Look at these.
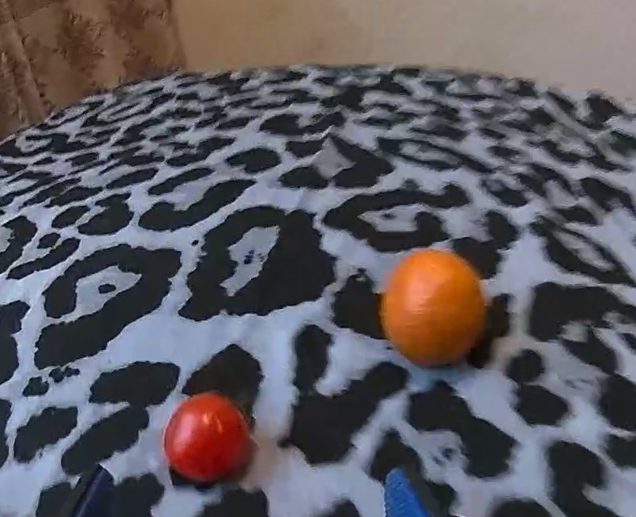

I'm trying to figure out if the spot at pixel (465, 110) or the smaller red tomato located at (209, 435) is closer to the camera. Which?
the smaller red tomato located at (209, 435)
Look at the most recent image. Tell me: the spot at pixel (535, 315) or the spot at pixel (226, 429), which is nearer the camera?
the spot at pixel (226, 429)
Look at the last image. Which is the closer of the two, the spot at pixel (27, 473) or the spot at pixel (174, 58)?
the spot at pixel (27, 473)
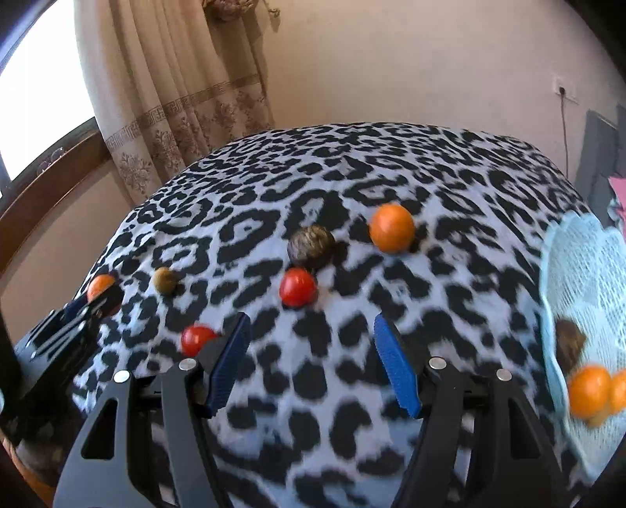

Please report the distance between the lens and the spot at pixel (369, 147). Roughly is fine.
337 mm
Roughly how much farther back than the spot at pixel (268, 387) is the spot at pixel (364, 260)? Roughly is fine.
57 mm
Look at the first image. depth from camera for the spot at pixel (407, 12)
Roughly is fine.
998 mm
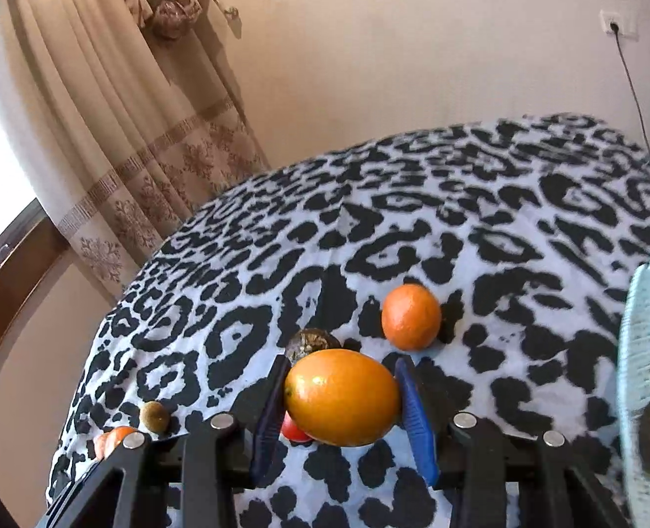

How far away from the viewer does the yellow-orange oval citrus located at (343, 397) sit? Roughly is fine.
91 mm
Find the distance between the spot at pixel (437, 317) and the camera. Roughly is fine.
163 mm
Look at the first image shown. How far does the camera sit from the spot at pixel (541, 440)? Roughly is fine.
147 mm
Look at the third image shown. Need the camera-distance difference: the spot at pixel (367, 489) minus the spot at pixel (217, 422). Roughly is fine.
58 mm
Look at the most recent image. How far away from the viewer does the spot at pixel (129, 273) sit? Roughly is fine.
629 mm
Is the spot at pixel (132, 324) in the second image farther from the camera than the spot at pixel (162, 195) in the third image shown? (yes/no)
no
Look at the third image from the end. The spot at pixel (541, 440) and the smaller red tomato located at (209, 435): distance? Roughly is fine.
109 mm
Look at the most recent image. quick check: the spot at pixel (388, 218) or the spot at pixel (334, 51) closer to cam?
the spot at pixel (388, 218)
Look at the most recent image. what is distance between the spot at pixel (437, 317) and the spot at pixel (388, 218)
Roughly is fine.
137 mm
